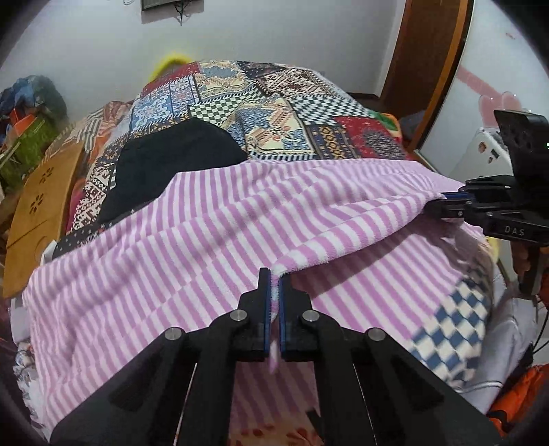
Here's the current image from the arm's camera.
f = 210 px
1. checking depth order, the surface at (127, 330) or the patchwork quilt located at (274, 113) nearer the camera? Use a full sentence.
Between the patchwork quilt located at (274, 113) and the surface at (127, 330), the nearer to the camera turns out to be the surface at (127, 330).
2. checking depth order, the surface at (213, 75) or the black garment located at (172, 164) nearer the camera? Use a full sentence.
Between the black garment located at (172, 164) and the surface at (213, 75), the nearer to the camera turns out to be the black garment located at (172, 164).
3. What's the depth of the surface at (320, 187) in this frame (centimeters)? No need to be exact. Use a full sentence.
The estimated depth of the surface at (320, 187) from the camera is 22cm.
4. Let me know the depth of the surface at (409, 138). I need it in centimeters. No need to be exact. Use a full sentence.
From where the picture was taken, the surface at (409, 138) is about 144cm away.
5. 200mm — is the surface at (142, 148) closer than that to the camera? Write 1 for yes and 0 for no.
0
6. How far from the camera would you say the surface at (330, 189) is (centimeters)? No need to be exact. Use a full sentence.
From the lens, the surface at (330, 189) is about 22cm away.
